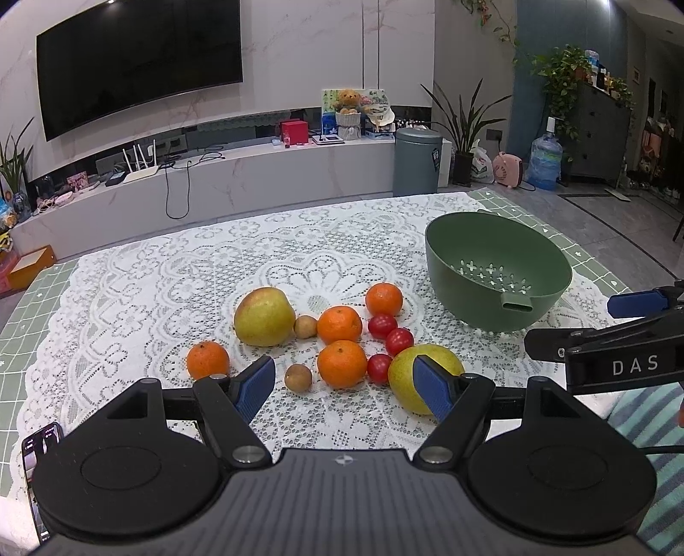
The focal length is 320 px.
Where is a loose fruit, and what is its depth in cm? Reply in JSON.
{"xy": [340, 325], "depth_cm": 32.3}
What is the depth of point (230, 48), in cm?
120.9
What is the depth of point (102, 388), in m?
0.277
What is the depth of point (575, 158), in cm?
202.6
